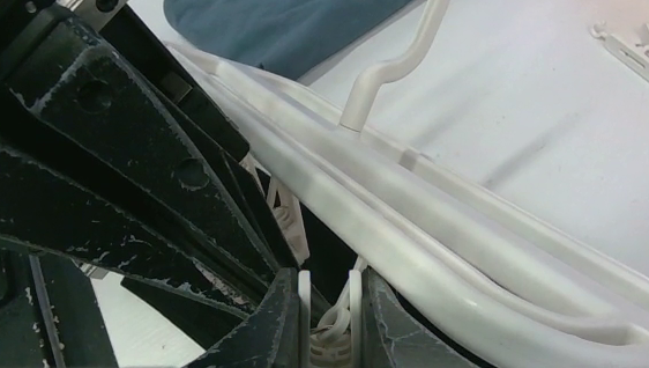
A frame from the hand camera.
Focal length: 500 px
Please determine how far apart the surface at (x=387, y=179) and the surface at (x=546, y=70) are. In centimeters, please. The distance from the surface at (x=387, y=179) to the surface at (x=546, y=70) is 26.2 centimetres.
Say whether the surface at (x=599, y=306) is located less than 30 centimetres from the camera that shot this. Write 1 for yes and 0 for no. 1
Depth to the surface at (x=438, y=306), please. In centimeters, please. The surface at (x=438, y=306) lies at roughly 12.0 centimetres from the camera.
how far is the surface at (x=413, y=247) from the surface at (x=438, y=306) in real life
In centimeters, please. Straight-line distance, the surface at (x=438, y=306) to the surface at (x=413, y=247): 1.7 centimetres.
